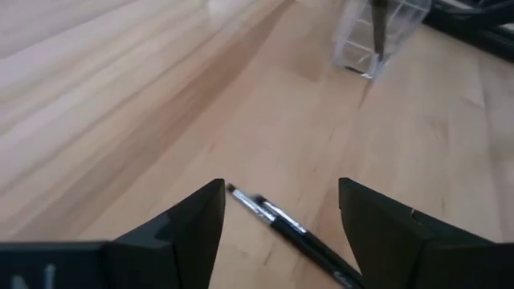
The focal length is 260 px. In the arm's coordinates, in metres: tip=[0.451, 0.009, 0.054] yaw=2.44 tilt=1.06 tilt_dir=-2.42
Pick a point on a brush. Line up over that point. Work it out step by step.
Brush: pixel (280, 225)
Where the gripper would land: (252, 240)
Gap right in the picture ~ 0.017 m
Gap up in the picture ~ 0.011 m
Picture right, in the arm's axes = (cos(yaw), sin(yaw)) = (cos(2.44), sin(2.44)) = (-0.764, 0.645)
Picture up, in the arm's axes = (-sin(yaw), cos(yaw)) = (-0.645, -0.764)
Move = gap right * picture right + gap up * picture up = 0.017 * (-0.764, 0.645) + 0.011 * (-0.645, -0.764) = (-0.020, 0.003) m
Target = tip + move = (0.451, 0.009) + (-0.020, 0.003) = (0.431, 0.012) m
Length of the move = sqrt((-0.020)**2 + 0.003**2) = 0.02022 m
Lined up before moving (within 0.02 m)? 0.02022 >= 0.02, so no
